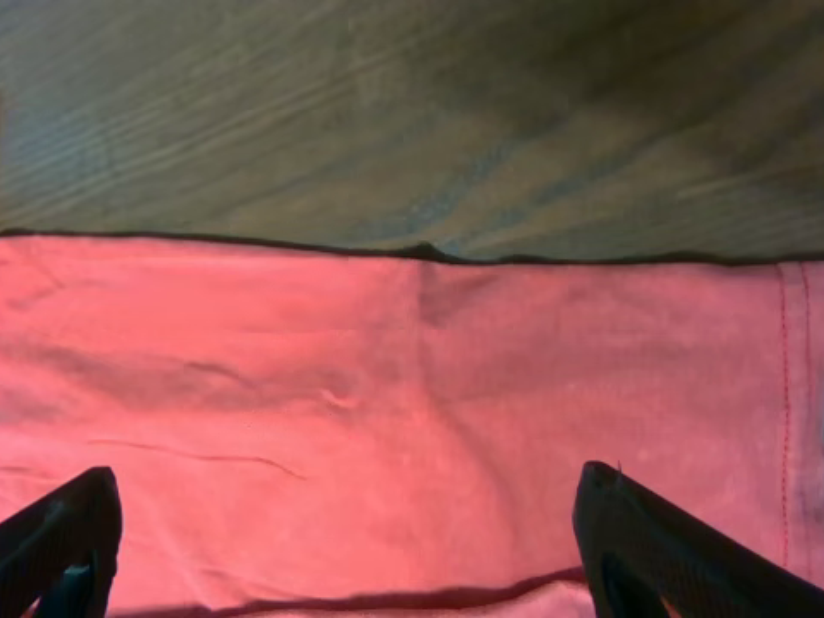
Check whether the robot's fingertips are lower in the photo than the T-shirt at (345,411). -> Yes.
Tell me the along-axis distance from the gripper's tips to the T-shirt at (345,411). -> 13.4 centimeters.
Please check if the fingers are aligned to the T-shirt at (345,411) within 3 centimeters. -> No.
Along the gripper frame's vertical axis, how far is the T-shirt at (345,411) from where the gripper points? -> Down 7.4 centimeters.
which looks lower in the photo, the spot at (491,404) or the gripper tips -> The gripper tips.
